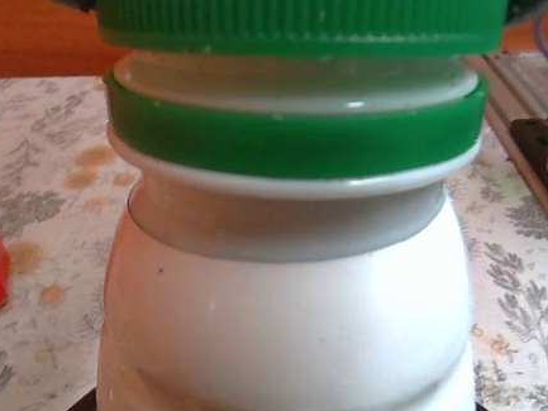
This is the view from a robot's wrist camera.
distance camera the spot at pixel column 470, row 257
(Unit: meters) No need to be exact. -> 0.33
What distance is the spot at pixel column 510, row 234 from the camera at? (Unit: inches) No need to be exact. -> 14
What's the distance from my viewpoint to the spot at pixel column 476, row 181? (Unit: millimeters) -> 408
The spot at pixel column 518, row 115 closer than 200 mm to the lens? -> no
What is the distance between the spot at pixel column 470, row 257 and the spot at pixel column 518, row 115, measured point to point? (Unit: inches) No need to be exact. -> 9
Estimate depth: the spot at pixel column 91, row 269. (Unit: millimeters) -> 335
